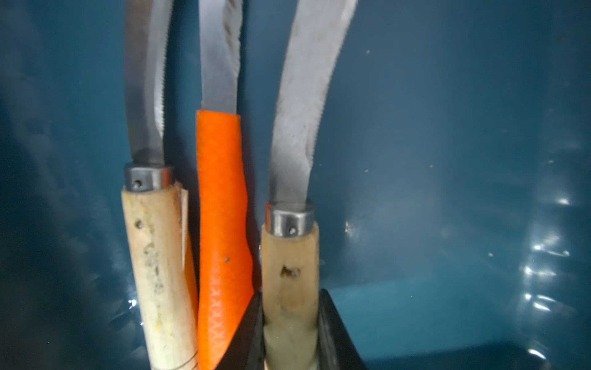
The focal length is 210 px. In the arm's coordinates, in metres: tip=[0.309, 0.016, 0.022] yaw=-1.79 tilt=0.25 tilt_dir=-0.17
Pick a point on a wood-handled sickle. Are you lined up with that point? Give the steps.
Wood-handled sickle: pixel (289, 253)
Going straight down, the gripper lands at: (291, 302)
Gap right in the image ≈ -0.001 m
Gap up in the image ≈ 0.037 m
Image right, in the arm's axes = (cos(yaw), sin(yaw)) = (cos(-1.79), sin(-1.79)) = (-0.217, -0.976)
Image up, in the arm's axes = (-sin(yaw), cos(yaw)) = (0.976, -0.217)
Move = gap right × image right + gap up × image up = -0.001 × (-0.217, -0.976) + 0.037 × (0.976, -0.217) = (0.036, -0.007) m
New position = tip + move = (0.309, 0.016) + (0.036, -0.007) = (0.345, 0.009) m
Distance to move = √(0.036² + (-0.007)²) = 0.037 m
Lined up (within 0.02 m)? 0.037 ≥ 0.02, so no
